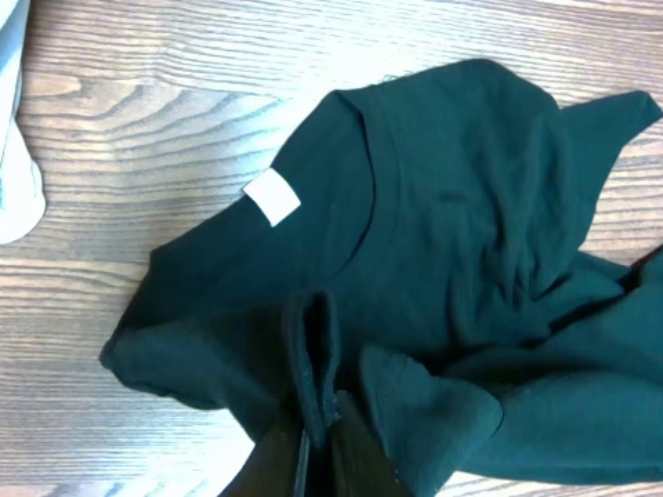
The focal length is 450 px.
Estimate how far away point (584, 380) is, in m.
0.333
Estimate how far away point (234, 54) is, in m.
0.310
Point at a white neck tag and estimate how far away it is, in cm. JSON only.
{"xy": [270, 191], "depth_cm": 31.7}
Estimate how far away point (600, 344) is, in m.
0.352
